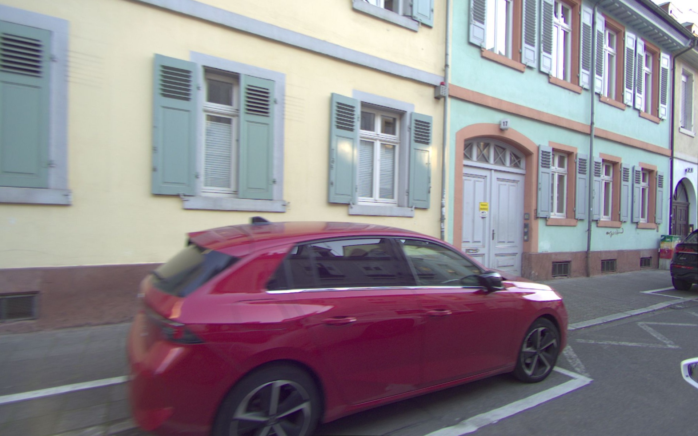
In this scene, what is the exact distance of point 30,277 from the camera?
409 centimetres

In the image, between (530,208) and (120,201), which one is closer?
(120,201)

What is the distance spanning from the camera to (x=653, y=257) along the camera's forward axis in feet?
41.8

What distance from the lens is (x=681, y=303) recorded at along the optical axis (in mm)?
7101

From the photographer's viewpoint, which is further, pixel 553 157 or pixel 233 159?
pixel 553 157

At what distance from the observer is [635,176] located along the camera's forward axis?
11920 millimetres

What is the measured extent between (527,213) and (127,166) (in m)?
8.59

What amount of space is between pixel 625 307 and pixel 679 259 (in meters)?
3.39

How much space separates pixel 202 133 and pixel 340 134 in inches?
86.6

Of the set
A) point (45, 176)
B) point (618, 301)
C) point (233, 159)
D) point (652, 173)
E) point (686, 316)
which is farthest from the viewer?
point (652, 173)

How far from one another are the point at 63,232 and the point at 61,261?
33 centimetres

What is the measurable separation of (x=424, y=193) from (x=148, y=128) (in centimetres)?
485

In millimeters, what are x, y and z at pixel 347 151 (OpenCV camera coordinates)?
(-83, -1157, 6242)

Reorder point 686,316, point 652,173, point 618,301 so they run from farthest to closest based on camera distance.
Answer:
1. point 652,173
2. point 618,301
3. point 686,316

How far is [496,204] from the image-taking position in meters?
8.76

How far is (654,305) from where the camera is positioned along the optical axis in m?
6.92

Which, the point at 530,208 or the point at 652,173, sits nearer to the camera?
the point at 530,208

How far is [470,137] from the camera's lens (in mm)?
8241

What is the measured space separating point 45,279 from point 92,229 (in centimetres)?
71

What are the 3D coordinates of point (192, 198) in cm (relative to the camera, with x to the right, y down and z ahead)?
(-222, -30, 498)

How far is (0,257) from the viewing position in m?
4.01

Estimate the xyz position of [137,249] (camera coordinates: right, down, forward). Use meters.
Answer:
(-2.80, 0.36, 4.68)

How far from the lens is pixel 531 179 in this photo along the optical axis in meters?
9.06
